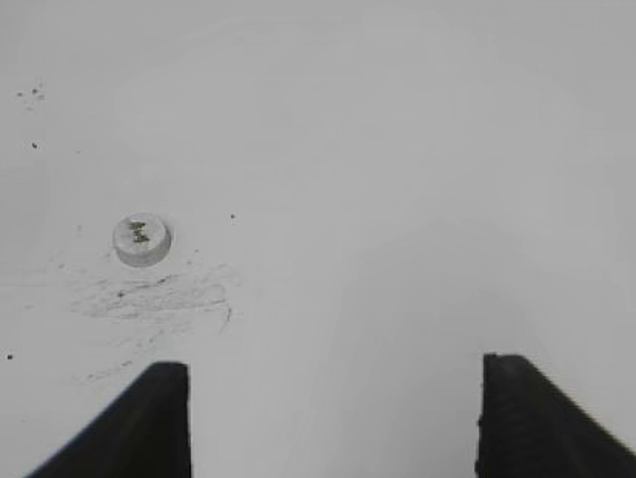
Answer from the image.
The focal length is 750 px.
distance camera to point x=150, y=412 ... 0.099 meters
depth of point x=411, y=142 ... 0.479 meters
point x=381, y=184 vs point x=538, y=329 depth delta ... 0.062 meters
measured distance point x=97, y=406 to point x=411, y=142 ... 0.244 meters
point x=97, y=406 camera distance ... 0.378 meters
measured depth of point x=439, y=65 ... 0.521 meters
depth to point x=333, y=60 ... 0.527 meters
